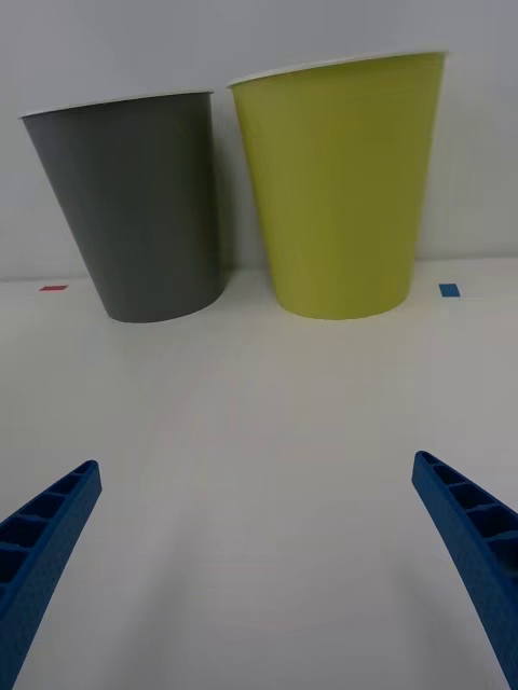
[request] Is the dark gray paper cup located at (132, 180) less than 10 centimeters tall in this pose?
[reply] no
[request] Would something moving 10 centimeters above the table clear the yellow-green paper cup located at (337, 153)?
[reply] no
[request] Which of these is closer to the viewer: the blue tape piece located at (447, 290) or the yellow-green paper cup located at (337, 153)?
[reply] the yellow-green paper cup
